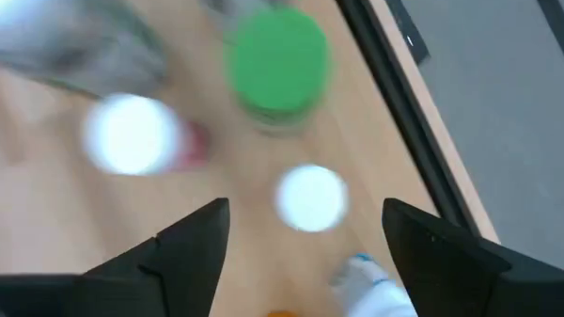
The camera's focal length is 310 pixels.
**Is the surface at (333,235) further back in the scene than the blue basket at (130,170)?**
No blue basket visible

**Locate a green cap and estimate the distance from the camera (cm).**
(278,55), 12 centimetres

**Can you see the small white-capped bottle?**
Yes

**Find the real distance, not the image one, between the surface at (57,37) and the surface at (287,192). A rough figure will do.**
12 centimetres

